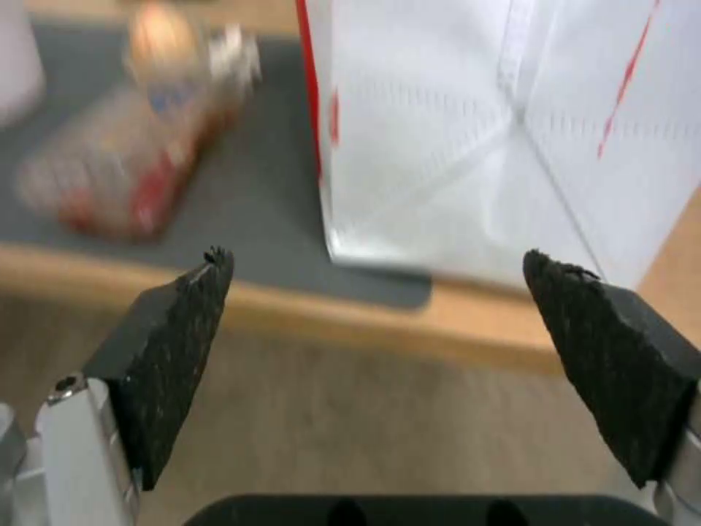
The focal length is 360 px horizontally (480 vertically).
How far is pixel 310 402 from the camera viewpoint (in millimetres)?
1087

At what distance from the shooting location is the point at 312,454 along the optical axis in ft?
3.284

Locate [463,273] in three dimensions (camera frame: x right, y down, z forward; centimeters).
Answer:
(7.5, 0.5, 24.0)

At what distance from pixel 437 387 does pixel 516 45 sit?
1.035 metres

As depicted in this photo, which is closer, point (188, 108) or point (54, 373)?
point (188, 108)

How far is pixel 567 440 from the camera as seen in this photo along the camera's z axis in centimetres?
104.5

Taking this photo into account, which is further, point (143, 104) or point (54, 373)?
point (54, 373)

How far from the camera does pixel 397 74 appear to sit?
7.62 inches

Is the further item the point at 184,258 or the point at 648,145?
the point at 184,258

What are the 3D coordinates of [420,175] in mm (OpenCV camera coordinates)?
(41, -40, 215)

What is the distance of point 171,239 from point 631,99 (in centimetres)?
30.3

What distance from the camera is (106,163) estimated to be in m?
0.277

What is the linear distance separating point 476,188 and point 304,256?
0.430ft

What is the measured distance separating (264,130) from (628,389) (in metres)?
0.363

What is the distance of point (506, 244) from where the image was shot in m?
0.220

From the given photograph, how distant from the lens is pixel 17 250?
271 millimetres

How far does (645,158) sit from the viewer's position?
7.22 inches
